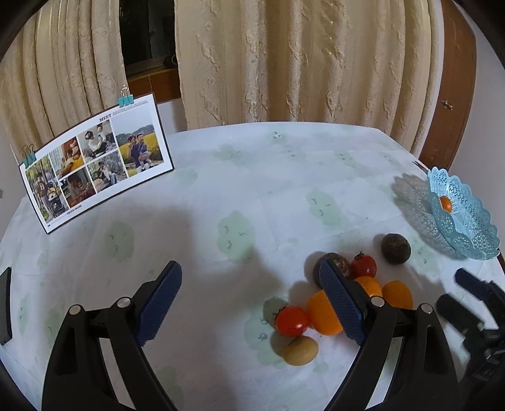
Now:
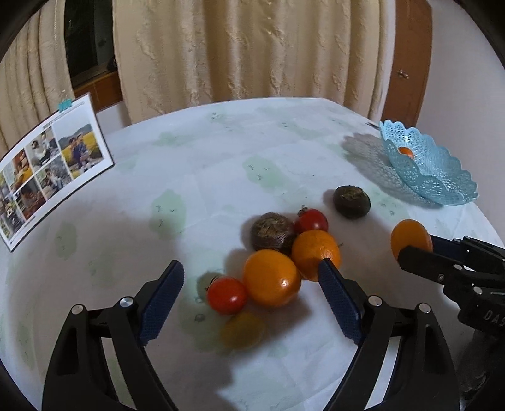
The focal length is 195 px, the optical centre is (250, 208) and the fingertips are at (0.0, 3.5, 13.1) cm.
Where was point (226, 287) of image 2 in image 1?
[293, 315]
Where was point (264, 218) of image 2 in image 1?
[328, 259]
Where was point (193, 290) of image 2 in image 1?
[259, 312]
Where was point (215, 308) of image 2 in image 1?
[281, 332]
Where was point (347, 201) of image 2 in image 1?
[393, 250]
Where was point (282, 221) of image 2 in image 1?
[343, 263]
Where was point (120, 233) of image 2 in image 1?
[186, 247]
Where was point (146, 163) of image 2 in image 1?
[209, 176]
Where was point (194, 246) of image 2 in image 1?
[262, 273]
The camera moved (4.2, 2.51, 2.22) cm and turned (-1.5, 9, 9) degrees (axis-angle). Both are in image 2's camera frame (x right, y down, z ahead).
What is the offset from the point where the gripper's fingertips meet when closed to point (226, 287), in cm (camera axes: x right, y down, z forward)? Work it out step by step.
Same point in image 1: (293, 315)
Lens distortion: too large to triangulate
Depth ≈ 11.7 cm
Right of the camera ≈ -1.5 cm
Down from the camera ≈ 5.0 cm
Offset = (right, down, depth) − fingertips = (-1.5, 5.0, 11.7) − (0.0, 3.5, 13.1) = (-1.5, 1.5, -1.4) cm
Between the fingers? maybe
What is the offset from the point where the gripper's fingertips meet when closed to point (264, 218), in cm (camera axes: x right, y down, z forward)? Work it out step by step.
Same point in image 1: (328, 259)
Lens distortion: too large to triangulate
Depth ≈ 16.1 cm
Right of the camera = (x − centre x) × depth ÷ focal length = (264 − 250) × 16.1 ÷ 195 = 1.2 cm
Down from the camera = (y − centre y) × depth ÷ focal length = (218 − 208) × 16.1 ÷ 195 = 0.8 cm
Offset = (right, down, depth) − fingertips = (1.2, 0.8, 16.1) − (0.0, 3.5, 13.1) = (1.2, -2.7, 3.0) cm
Between the fingers? no
